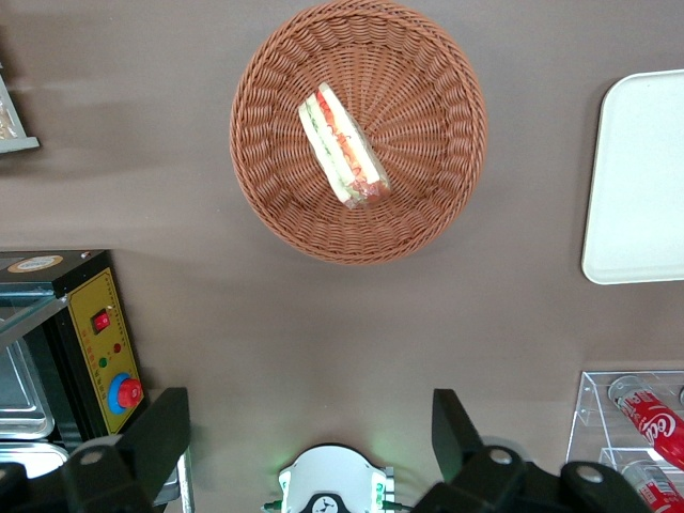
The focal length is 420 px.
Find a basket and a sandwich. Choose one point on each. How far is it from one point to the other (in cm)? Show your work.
Basket: at (279, 182), depth ≈ 53.5 cm
Sandwich: at (342, 145), depth ≈ 43.7 cm
Offset in the image plane ≈ 8.4 cm
Depth offset = 53.5 - 43.7 = 9.8 cm
Straight-line distance = √(offset in the image plane² + depth offset²) = √(8.4² + 9.8²) = 12.9 cm
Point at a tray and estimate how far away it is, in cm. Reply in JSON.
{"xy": [636, 182], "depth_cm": 52.3}
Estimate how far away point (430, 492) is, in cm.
8.5
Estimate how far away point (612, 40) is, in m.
0.469
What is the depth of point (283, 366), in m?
0.657
